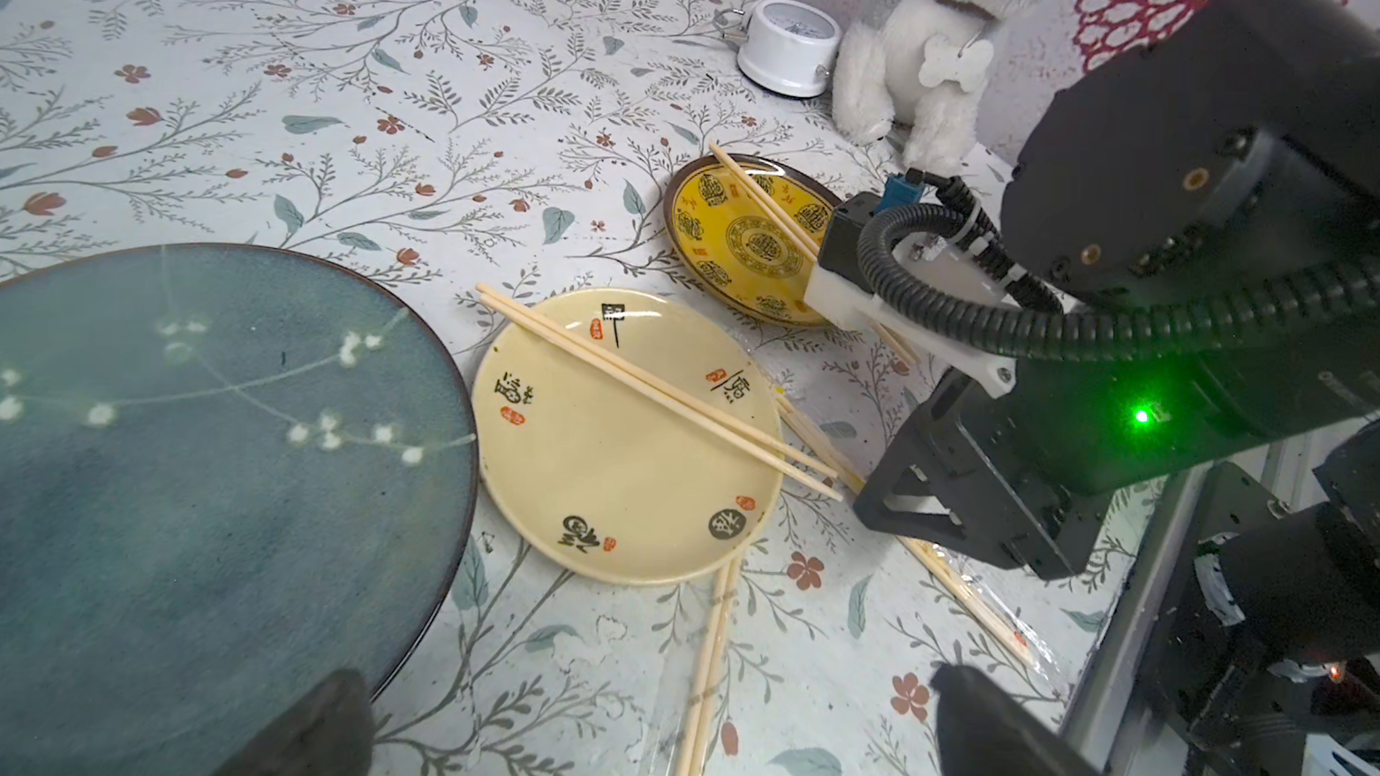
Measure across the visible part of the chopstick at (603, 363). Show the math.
True size ≈ 16.6 cm
Endpoints: (478, 298), (785, 458)
Apparent size = √((785 − 478)² + (458 − 298)²) = 346 px
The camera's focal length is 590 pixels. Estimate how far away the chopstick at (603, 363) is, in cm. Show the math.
Depth = focal length × true size / apparent size = 590 × 16.6 / 346 = 28.3 cm
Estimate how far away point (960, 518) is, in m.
0.227
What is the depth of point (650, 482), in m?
0.275
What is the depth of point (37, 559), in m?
0.197
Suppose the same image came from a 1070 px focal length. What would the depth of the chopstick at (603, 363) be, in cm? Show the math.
Depth = focal length × true size / apparent size = 1070 × 16.6 / 346 = 51.3 cm
